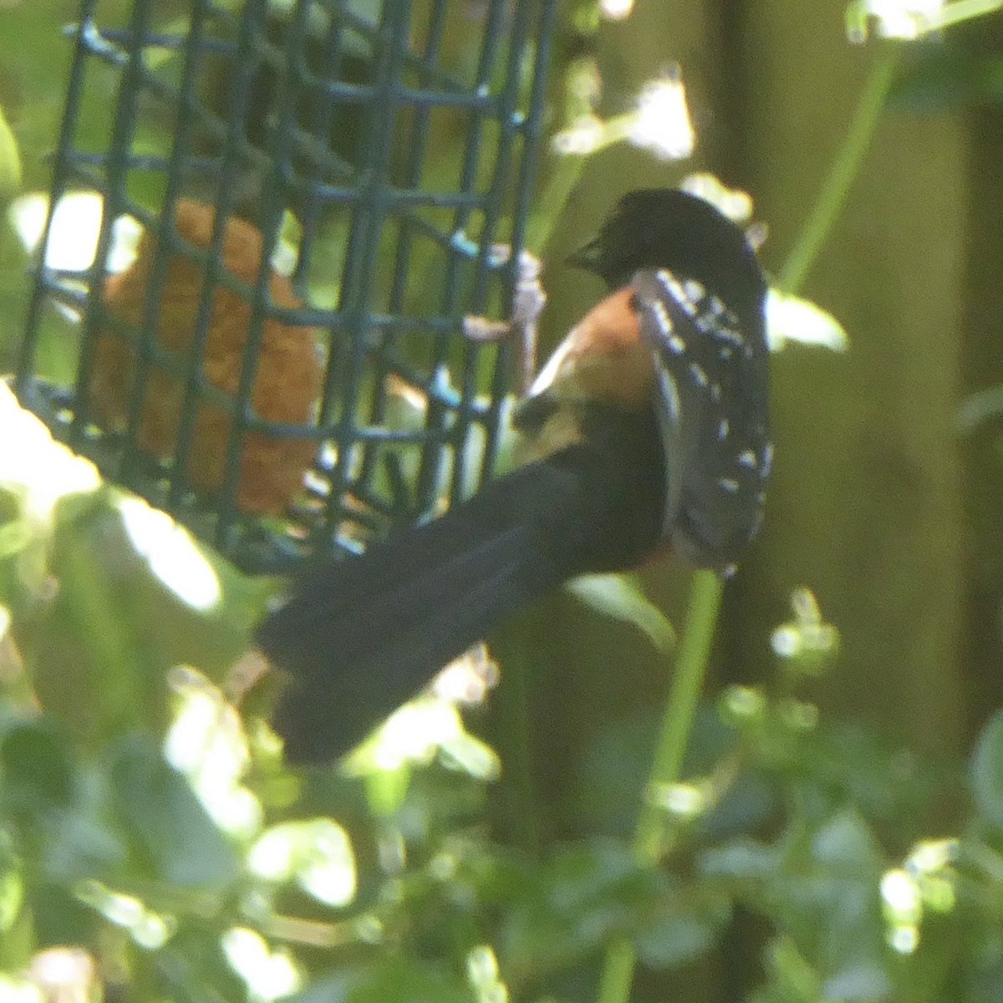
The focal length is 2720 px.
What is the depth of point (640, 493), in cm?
58.7
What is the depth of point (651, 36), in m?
0.684
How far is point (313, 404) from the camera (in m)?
0.527
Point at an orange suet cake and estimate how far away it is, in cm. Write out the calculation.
Position in the image: (220, 365)
Opposite edges: (150, 232), (274, 512)
Size in the image = sqrt((274 - 150)**2 + (512 - 232)**2) = 306 px
Real size ~ 5.9 cm
Depth = focal length * real size / size in the image = 2720 * 5.9 / 306 = 52.4 cm
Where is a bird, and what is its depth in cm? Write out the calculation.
Position in the image: (572, 490)
Opposite edges: (287, 746), (766, 281)
Size in the image = sqrt((766 - 287)**2 + (746 - 281)**2) = 668 px
Real size ~ 14.0 cm
Depth = focal length * real size / size in the image = 2720 * 14.0 / 668 = 57.0 cm
